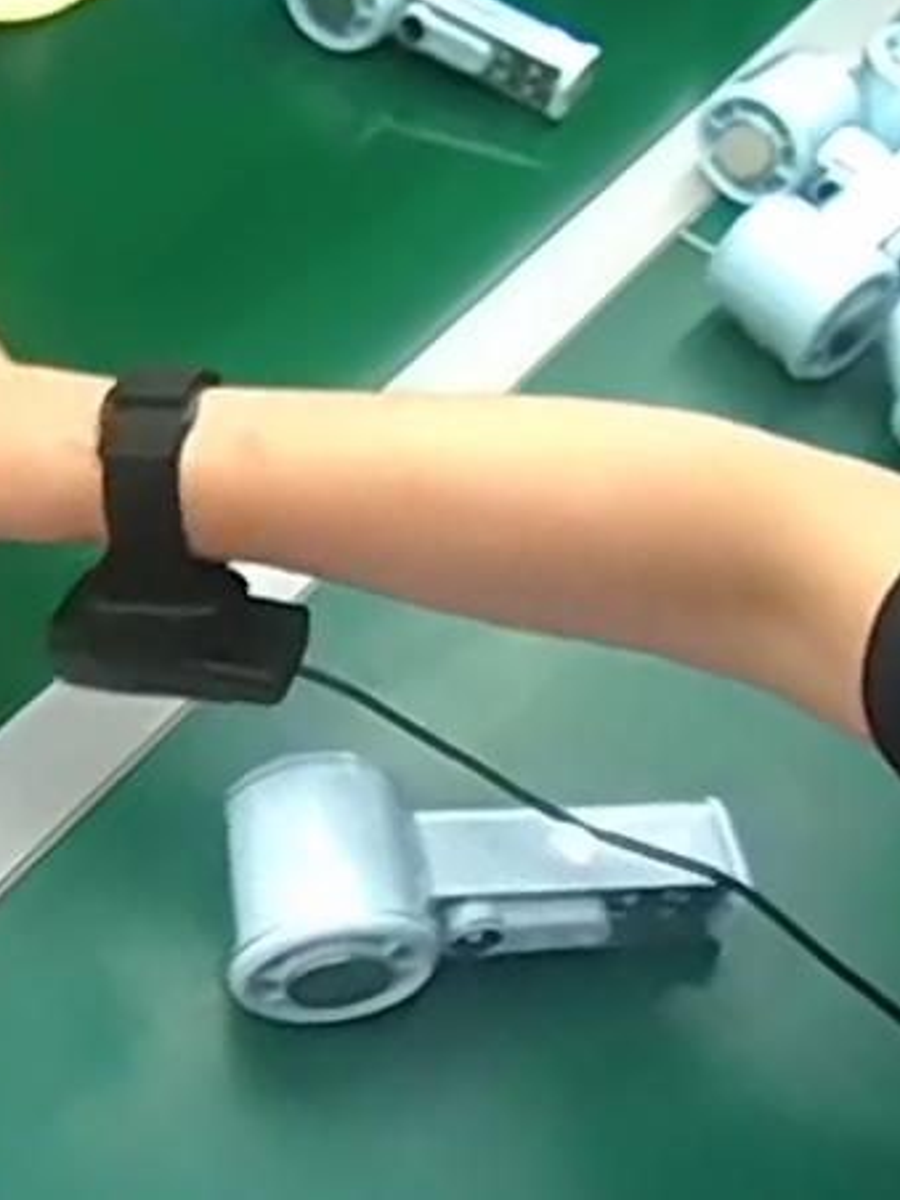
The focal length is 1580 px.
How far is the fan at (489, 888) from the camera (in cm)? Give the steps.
Edge pixels: (228, 882), (750, 882)
Real size ≈ 15.2 cm
Apparent size = 750 - 228 = 522 px
Depth = focal length × real size / apparent size = 1580 × 15.2 / 522 = 46.0 cm
